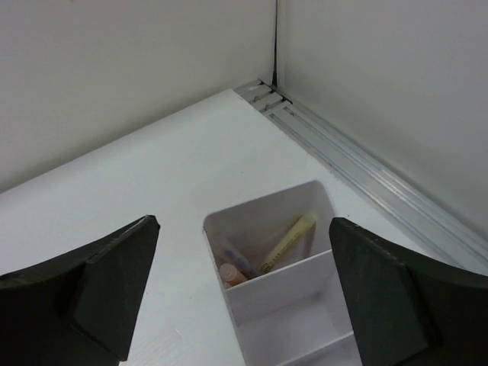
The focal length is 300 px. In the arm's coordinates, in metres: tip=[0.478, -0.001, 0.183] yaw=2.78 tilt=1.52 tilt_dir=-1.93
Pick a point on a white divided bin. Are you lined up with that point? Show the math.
White divided bin: at (288, 312)
Spot straight below the gripper: (244, 277)
Gap right in the picture ~ 0.040 m
Gap up in the picture ~ 0.004 m
Picture right, in the arm's axes = (cos(yaw), sin(yaw)) = (cos(2.78), sin(2.78)) = (-0.935, 0.354)
Picture up, in the arm's axes = (-sin(yaw), cos(yaw)) = (-0.354, -0.935)
Move = gap right * picture right + gap up * picture up = 0.040 * (-0.935, 0.354) + 0.004 * (-0.354, -0.935) = (-0.039, 0.010) m
New position = tip + move = (0.478, -0.001) + (-0.039, 0.010) = (0.439, 0.009) m
Length of the move = sqrt((-0.039)**2 + 0.010**2) = 0.040 m
Lined up (within 0.02 m)? 0.040 >= 0.02, so no
